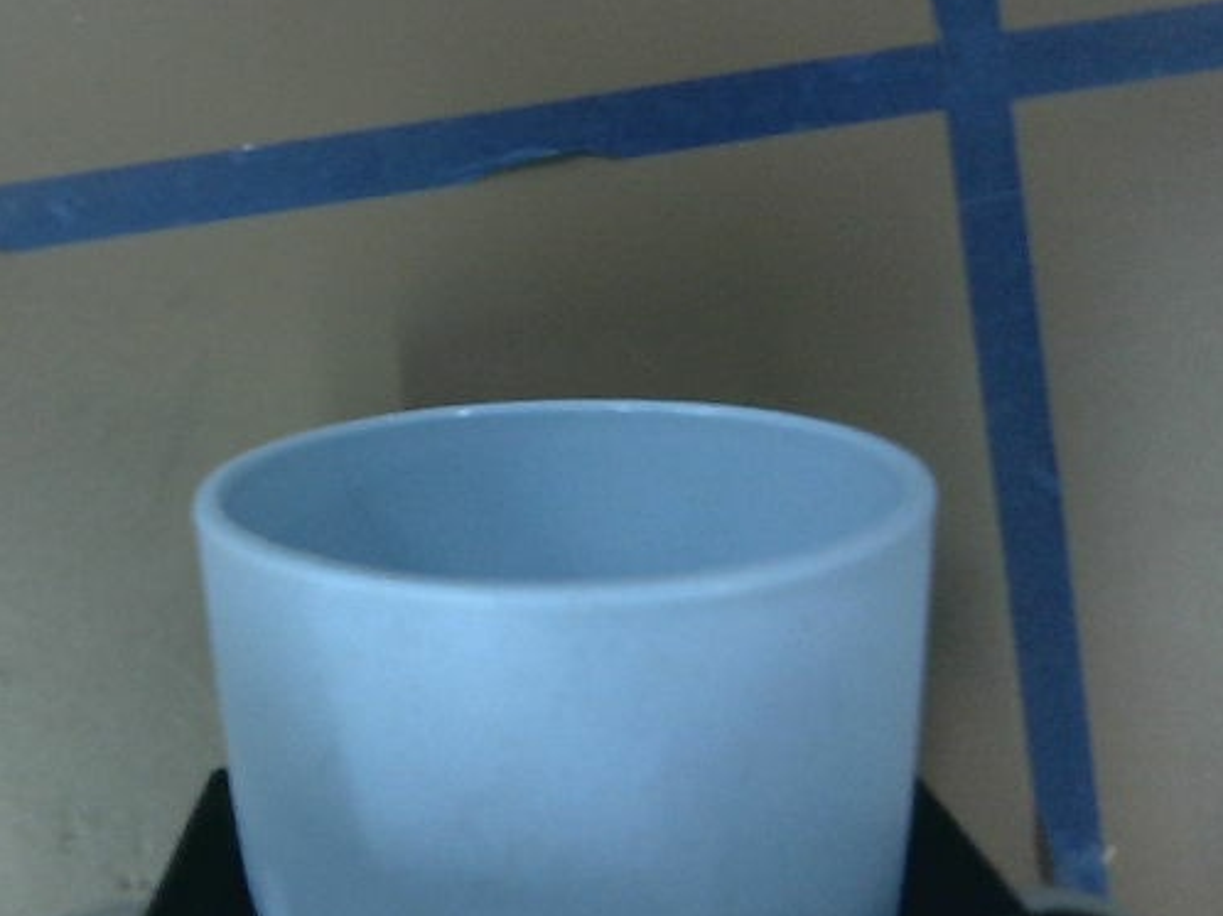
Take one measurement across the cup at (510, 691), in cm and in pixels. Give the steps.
Physical size: about 8.0 cm
Edges: (219, 691), (919, 691)
Size in the image = 919 - 219 = 700 px
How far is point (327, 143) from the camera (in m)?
0.166
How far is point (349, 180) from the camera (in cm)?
16.7
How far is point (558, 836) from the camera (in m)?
0.113
